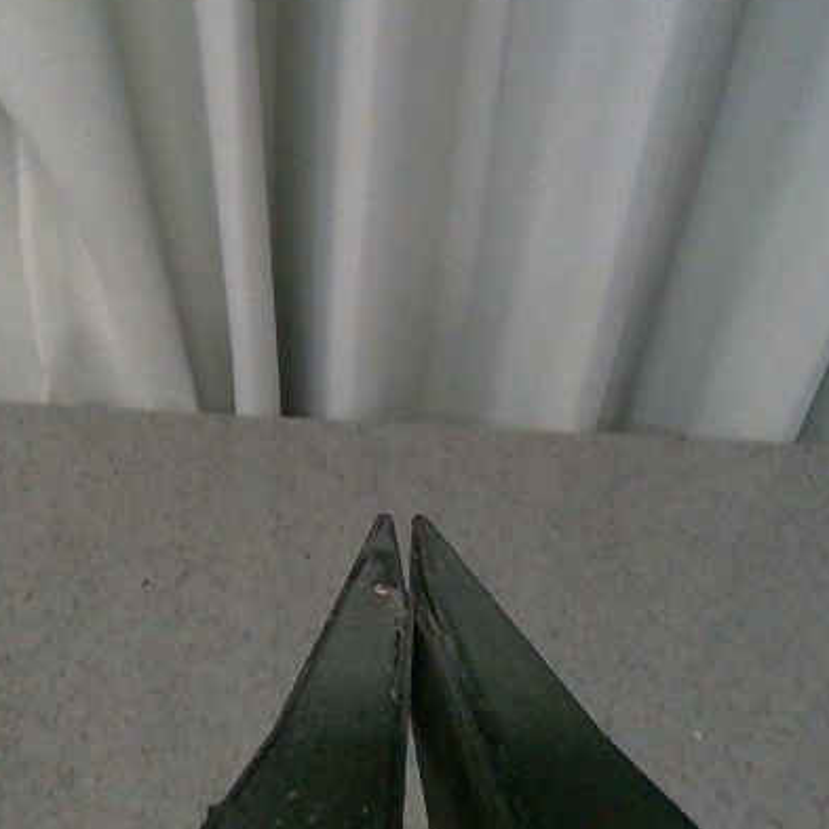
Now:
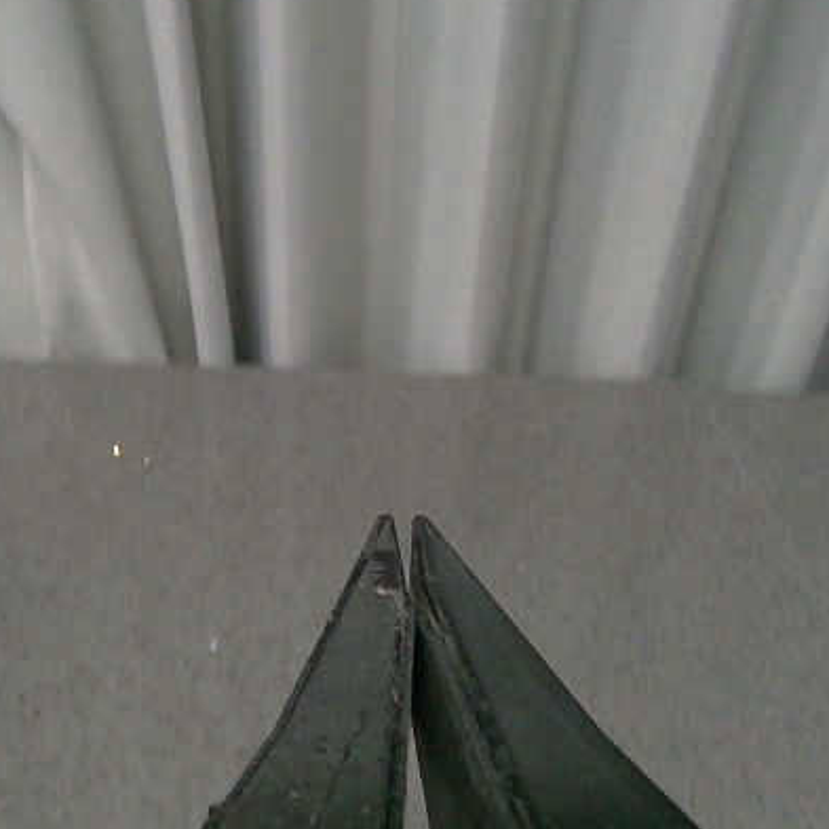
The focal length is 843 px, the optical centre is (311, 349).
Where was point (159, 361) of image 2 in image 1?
[187, 408]
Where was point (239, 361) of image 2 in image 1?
[286, 414]
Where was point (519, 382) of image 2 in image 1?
[637, 449]
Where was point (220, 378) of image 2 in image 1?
[264, 429]
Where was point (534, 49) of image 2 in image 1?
[704, 32]
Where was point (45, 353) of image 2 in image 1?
[42, 395]
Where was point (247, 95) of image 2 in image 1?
[319, 81]
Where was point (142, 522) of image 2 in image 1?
[178, 656]
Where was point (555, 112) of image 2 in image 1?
[710, 115]
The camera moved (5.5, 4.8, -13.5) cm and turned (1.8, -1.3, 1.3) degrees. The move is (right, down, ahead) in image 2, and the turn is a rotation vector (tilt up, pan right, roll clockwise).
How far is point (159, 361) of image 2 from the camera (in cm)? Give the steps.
Same point in image 1: (187, 408)
Lens distortion: small
With the camera's turn undone = (187, 408) rotated by (-1.8, 1.3, -1.3) degrees = (208, 437)
Shift in y = 437 − 361 = 76 px
Pixels from centre = 437 − 349 = 88 px
Depth = (focal length × move down − pixels from centre × move ahead) ÷ shift = (843 × 4.8 − 88 × (-13.5)) ÷ 76 = (4046.4 − (-1188)) ÷ 76 = 5234.4 ÷ 76 = 68.9 cm
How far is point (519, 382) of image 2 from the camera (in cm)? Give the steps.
Same point in image 1: (637, 449)
Lens distortion: small
With the camera's turn undone = (637, 449) rotated by (-1.8, 1.3, -1.3) degrees = (663, 469)
Shift in x = 663 − 519 = 144 px
Pixels from centre = 663 − 311 = 352 px
Depth = (focal length × move right − pixels from centre × move ahead) ÷ shift = (843 × 5.5 − 352 × (-13.5)) ÷ 144 = (4636.5 − (-4752)) ÷ 144 = 9388.5 ÷ 144 = 65.2 cm
